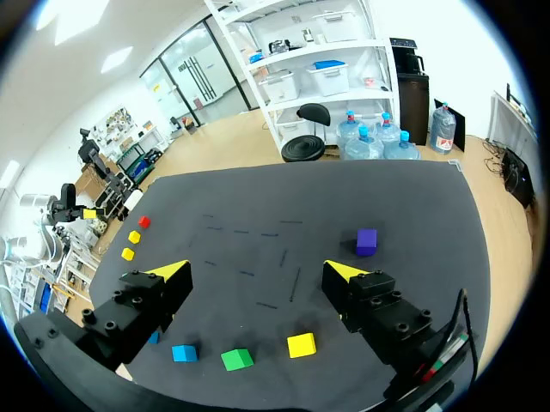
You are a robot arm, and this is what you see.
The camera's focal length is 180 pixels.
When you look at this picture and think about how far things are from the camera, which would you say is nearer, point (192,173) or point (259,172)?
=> point (259,172)
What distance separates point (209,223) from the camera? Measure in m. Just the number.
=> 0.429
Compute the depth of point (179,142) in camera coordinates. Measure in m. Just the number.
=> 3.850
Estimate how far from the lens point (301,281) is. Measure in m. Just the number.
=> 0.257
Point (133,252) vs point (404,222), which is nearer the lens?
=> point (404,222)
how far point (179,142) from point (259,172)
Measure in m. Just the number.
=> 4.112
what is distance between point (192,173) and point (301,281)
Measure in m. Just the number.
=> 0.558
